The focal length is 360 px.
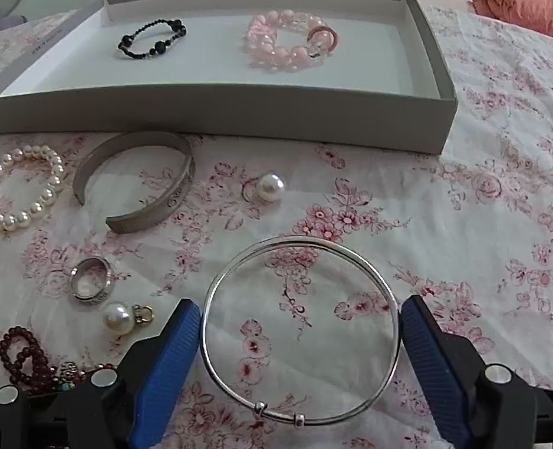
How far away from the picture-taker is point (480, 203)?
152 mm

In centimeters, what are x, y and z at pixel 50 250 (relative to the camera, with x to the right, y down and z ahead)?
(-10.9, 1.3, 15.1)

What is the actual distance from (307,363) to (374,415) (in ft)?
0.095

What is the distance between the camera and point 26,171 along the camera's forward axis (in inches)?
7.38

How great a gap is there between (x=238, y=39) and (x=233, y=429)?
0.265 m

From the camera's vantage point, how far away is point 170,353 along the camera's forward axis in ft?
0.302

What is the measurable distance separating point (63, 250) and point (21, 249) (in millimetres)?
30

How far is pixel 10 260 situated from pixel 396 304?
0.181m

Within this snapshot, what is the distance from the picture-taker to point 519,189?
15.6cm

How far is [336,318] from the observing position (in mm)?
126

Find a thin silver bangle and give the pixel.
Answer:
(303,329)

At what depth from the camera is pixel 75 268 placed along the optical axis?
141 mm

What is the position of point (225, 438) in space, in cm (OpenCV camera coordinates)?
(-1.7, 6.9, 10.2)

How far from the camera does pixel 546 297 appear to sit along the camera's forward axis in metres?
0.120

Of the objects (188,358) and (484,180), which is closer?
(188,358)

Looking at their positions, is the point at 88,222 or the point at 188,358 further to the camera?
the point at 88,222

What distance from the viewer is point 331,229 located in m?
0.150

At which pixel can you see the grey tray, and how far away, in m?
(213,116), 0.177 m

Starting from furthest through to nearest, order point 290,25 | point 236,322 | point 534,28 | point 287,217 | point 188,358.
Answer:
point 534,28
point 290,25
point 287,217
point 236,322
point 188,358
